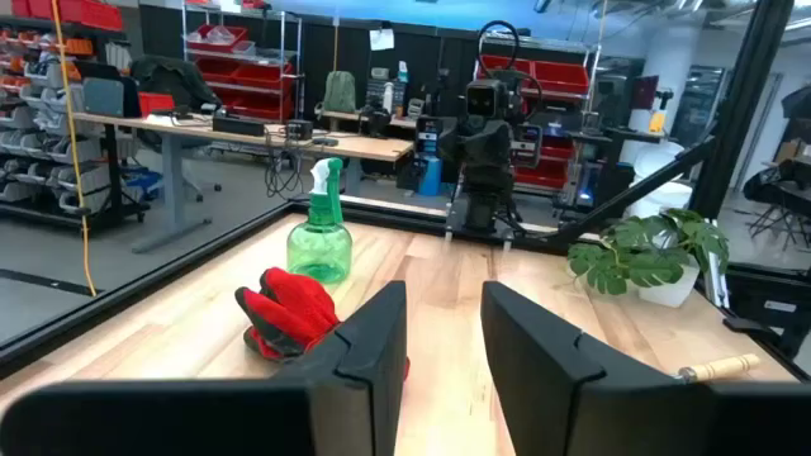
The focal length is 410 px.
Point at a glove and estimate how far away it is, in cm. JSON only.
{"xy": [290, 314], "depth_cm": 36.2}
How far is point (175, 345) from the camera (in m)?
0.385
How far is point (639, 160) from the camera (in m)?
4.201
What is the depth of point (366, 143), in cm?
243.5
